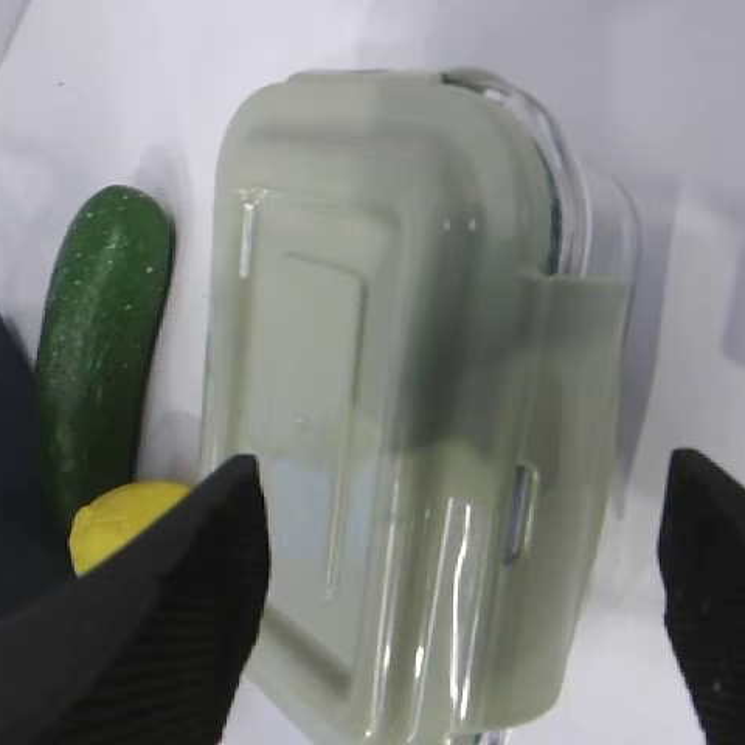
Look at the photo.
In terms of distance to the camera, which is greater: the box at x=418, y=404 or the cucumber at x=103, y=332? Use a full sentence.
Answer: In this photo, of the box at x=418, y=404 and the cucumber at x=103, y=332, the more distant one is the cucumber.
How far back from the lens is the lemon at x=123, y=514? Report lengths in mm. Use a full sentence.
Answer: Looking through the camera, the lemon at x=123, y=514 is about 278 millimetres away.
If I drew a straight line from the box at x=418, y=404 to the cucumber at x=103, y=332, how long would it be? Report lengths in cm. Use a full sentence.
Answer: The distance from the box at x=418, y=404 to the cucumber at x=103, y=332 is 22.4 centimetres.
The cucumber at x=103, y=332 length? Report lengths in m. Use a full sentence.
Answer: A ruler laid along the cucumber at x=103, y=332 would read about 0.149 metres.
